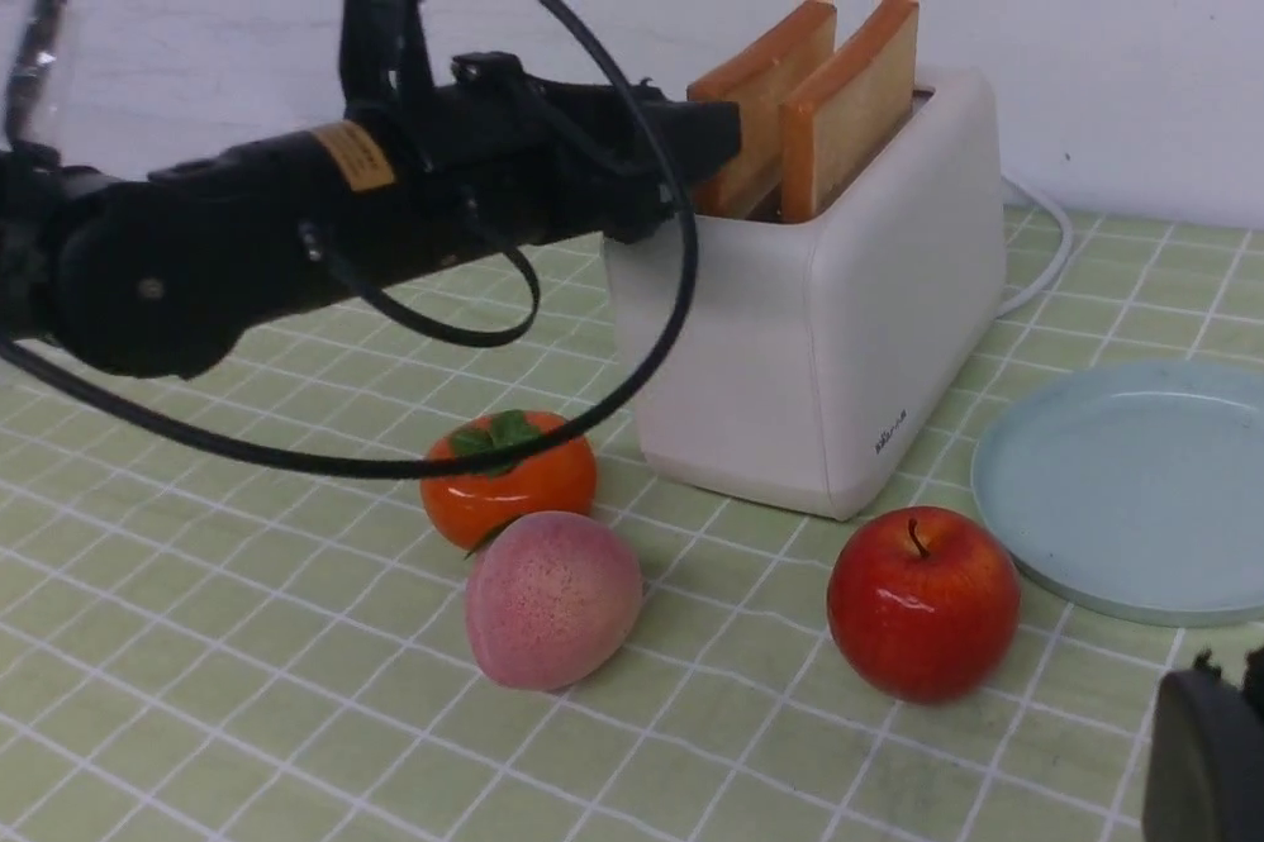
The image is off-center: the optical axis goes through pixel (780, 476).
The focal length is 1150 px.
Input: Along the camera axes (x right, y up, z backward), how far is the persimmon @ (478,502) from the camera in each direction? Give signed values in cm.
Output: (-15.0, -1.3, -57.0)
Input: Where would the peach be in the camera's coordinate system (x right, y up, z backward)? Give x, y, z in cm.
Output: (-9.6, -4.4, -49.2)
